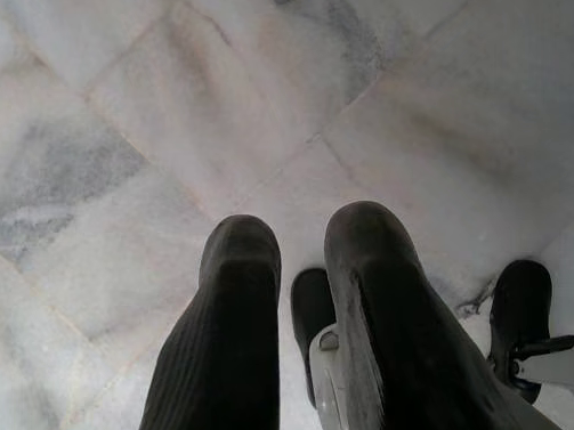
In the actual world, the spot at pixel x=520, y=159 is how far from the pale marble floor seen at x=107, y=113 (cm)? Answer in JSON.
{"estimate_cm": 57.4}
What is the distance between the camera and the spot at pixel x=376, y=7 (cm)? Answer in JSON.
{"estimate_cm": 65.3}
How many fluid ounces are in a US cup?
There are 8 US fluid ounces in a US cup.
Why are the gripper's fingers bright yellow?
They're not yellow; they're black.
Could you estimate how far the pale marble floor seen at x=107, y=113 is from the camera (cm)? Answer in JSON.
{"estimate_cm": 65.4}
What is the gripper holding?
The gripper doesn't appear to be holding anything.
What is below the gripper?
A pale, veined stone floor.
Can you tell how far the spot at pixel x=127, y=143 is from the camera (cm)? Answer in JSON.
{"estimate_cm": 65.2}
